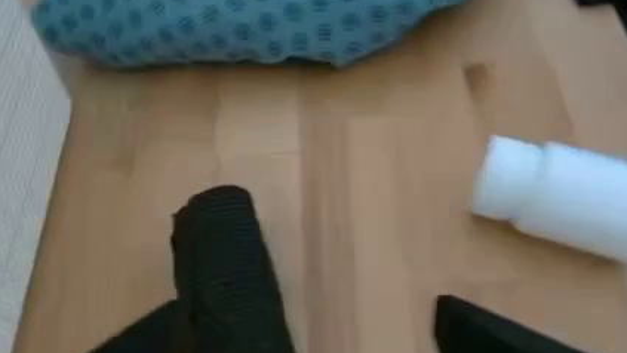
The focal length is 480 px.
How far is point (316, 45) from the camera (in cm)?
25.1
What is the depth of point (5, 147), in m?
0.21
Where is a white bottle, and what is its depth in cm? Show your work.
Position in the image: (577, 193)
Opposite edges: (567, 245), (591, 152)
Span in the image = √((591 - 567)² + (245 - 152)²) = 96 px
Real span ≈ 3.8 cm
Distance from the camera = focal length × real span / span in the image = 480 × 3.8 / 96 = 19.0 cm
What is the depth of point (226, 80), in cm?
27.9
